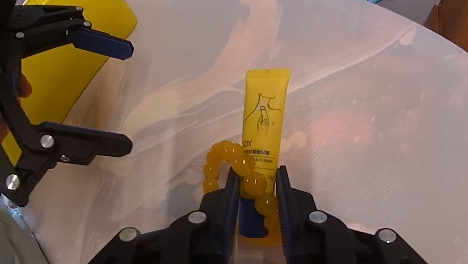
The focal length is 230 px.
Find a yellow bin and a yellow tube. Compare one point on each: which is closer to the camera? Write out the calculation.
Yellow bin: pixel (72, 71), depth ≈ 20.6 cm
Yellow tube: pixel (266, 85), depth ≈ 13.4 cm
Comparison: 13.4 < 20.6
Answer: yellow tube
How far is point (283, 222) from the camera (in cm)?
8.2
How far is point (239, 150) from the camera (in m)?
0.124
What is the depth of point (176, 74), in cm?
21.6
